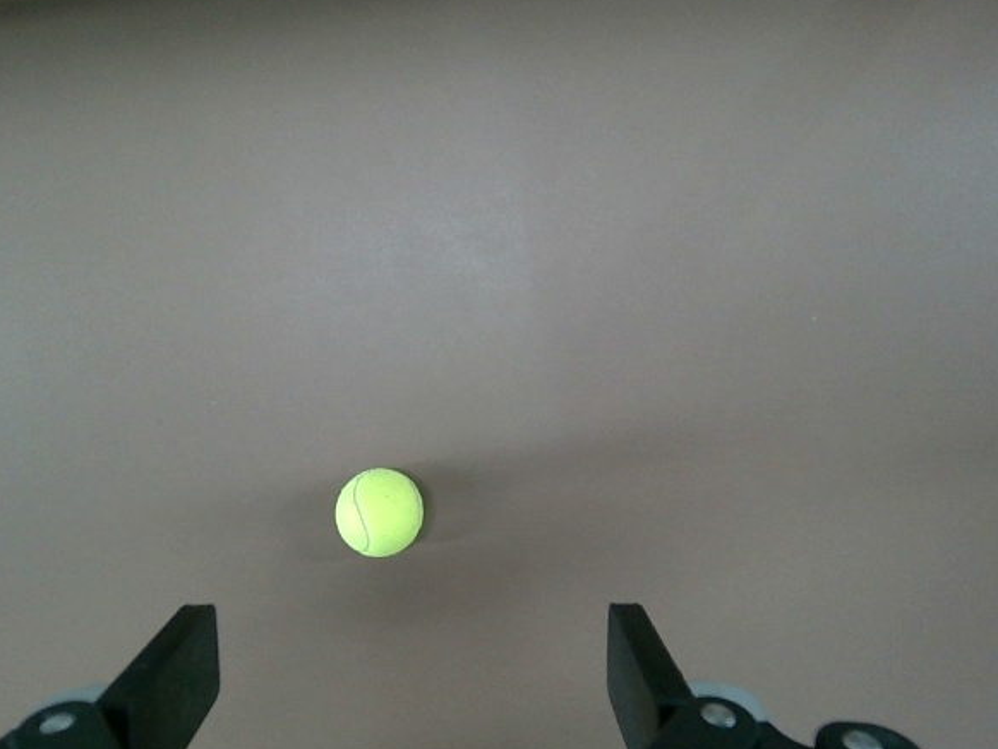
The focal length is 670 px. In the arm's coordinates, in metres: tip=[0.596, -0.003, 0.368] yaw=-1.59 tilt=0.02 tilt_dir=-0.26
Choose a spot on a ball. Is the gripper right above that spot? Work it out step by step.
Ball: at (379, 509)
Spot straight below the gripper: (442, 412)
Offset right in the picture ~ -0.046 m
Offset up in the picture ~ -0.063 m
Picture right, in the arm's axes = (cos(yaw), sin(yaw)) = (cos(-1.59), sin(-1.59)) = (-0.019, -1.000)
Picture up, in the arm's axes = (-sin(yaw), cos(yaw)) = (1.000, -0.019)
Move = offset right * picture right + offset up * picture up = -0.046 * (-0.019, -1.000) + (-0.063) * (1.000, -0.019) = (-0.062, 0.047) m
Goal = tip + move = (0.596, -0.003) + (-0.062, 0.047) = (0.534, 0.044) m
Distance to move = sqrt((-0.062)**2 + 0.047**2) = 0.078 m
Lined up (within 0.02 m)? 0.078 >= 0.02, so no
